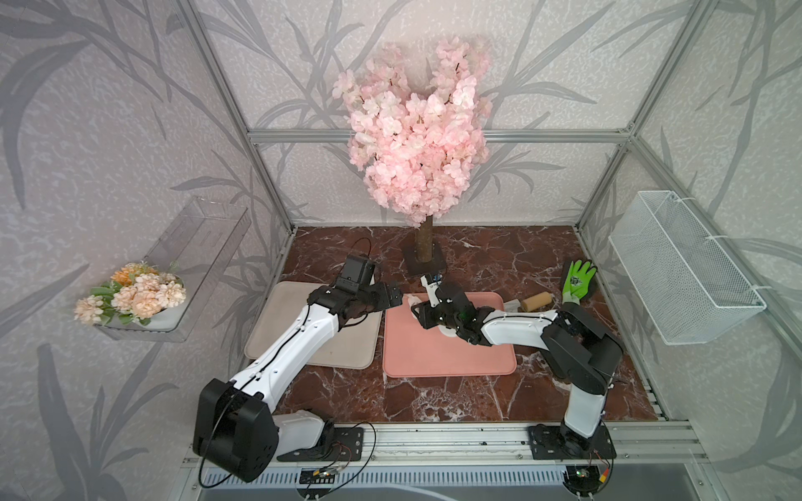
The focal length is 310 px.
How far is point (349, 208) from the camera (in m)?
1.22
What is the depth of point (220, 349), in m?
0.87
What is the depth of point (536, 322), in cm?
56.0
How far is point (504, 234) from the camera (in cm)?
121.4
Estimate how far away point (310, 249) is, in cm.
116.3
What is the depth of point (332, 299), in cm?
57.2
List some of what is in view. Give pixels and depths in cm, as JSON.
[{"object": "artificial cherry blossom tree", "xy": [419, 171], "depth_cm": 67.9}, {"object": "black metal tree base", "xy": [436, 264], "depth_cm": 111.0}]
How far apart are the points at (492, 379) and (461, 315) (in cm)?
26.7
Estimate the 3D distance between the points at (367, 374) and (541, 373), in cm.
48.7
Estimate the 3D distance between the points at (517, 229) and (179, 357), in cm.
112.4
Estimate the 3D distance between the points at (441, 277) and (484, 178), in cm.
48.1
